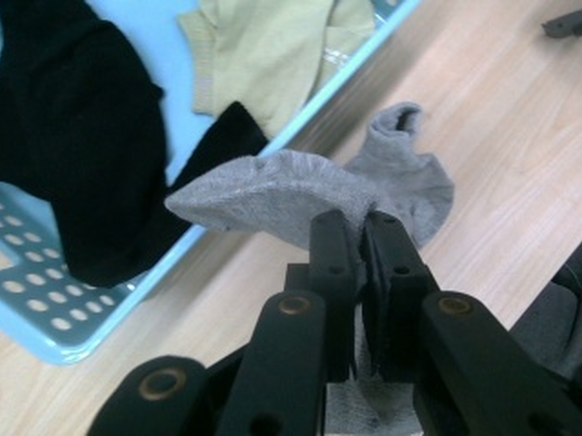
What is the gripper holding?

cloth

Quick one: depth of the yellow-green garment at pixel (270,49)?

around 26.4 centimeters

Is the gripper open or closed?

closed

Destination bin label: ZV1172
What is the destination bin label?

ZV1172

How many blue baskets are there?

one

